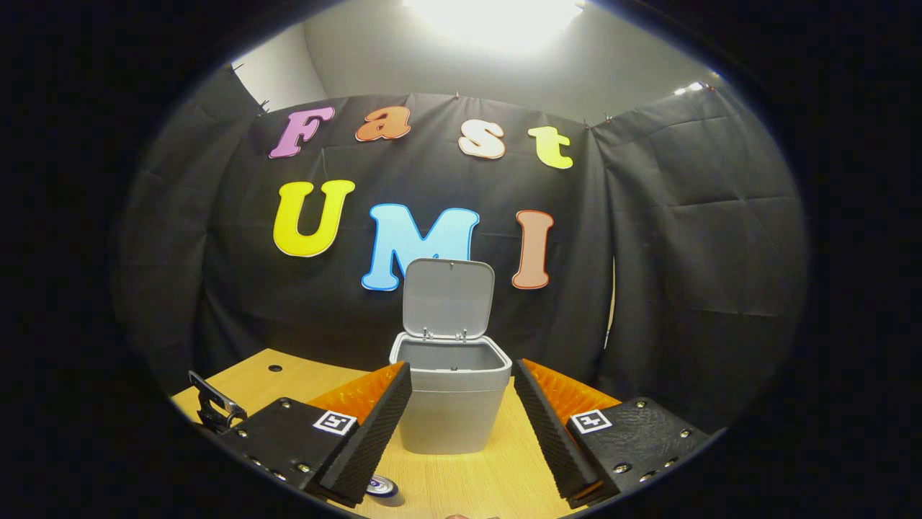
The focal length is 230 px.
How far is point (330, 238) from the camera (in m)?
0.63
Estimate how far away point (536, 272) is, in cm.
75.2
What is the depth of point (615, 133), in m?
0.70
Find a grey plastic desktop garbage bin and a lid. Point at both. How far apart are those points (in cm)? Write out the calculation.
Grey plastic desktop garbage bin: pixel (459, 362), depth ≈ 49.2 cm
Lid: pixel (446, 283), depth ≈ 47.2 cm
Gap in the image plane ≈ 21.5 cm
Depth gap = 49.2 − 47.2 = 2.0 cm
Distance = √(gap in the image plane² + depth gap²) = √(21.5² + 2.0²) = 21.6 cm
